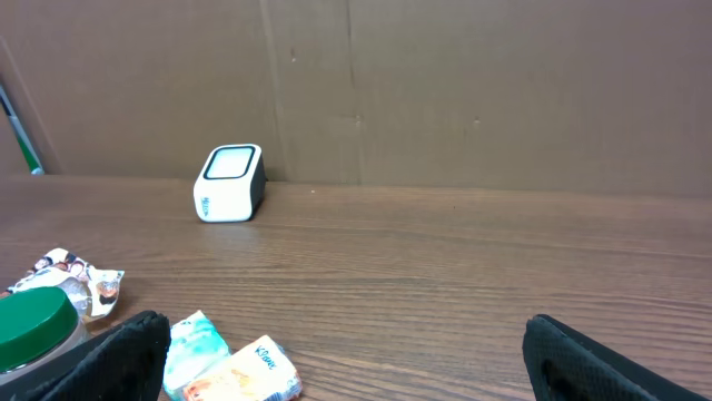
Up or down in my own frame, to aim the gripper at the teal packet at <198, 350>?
Down.

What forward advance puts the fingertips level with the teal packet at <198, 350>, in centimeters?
14.1 centimeters.

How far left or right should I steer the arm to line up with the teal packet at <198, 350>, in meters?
Left 0.126 meters.

